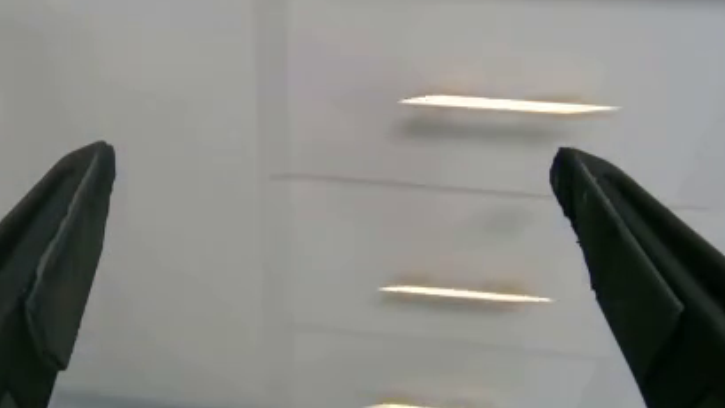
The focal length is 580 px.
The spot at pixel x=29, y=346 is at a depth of 8.3cm.
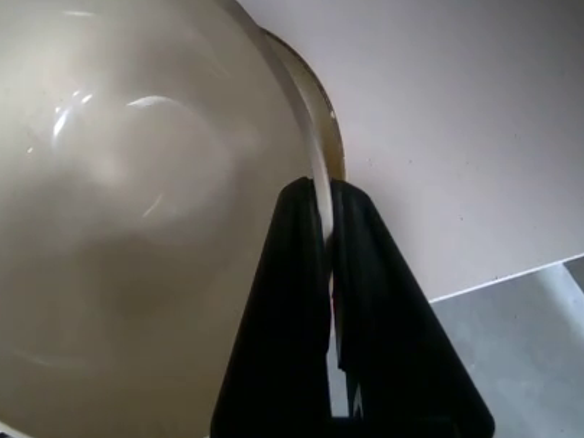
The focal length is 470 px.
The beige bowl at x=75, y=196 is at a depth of 18.5cm.
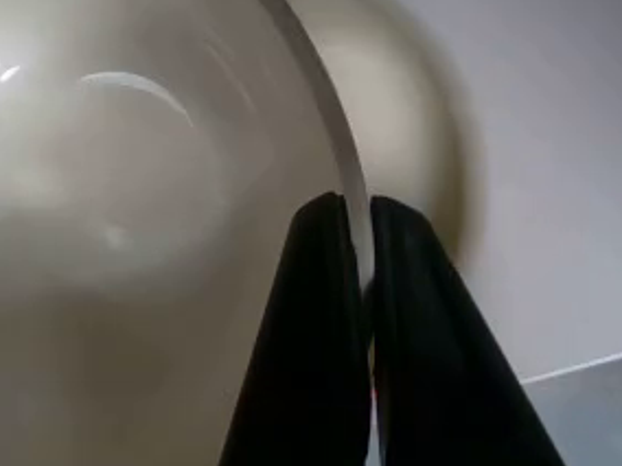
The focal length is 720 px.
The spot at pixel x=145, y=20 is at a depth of 16.7cm.
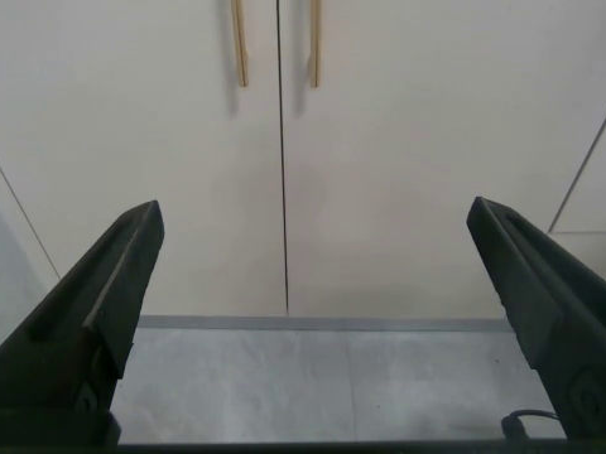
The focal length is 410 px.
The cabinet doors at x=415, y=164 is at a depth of 56.6cm.
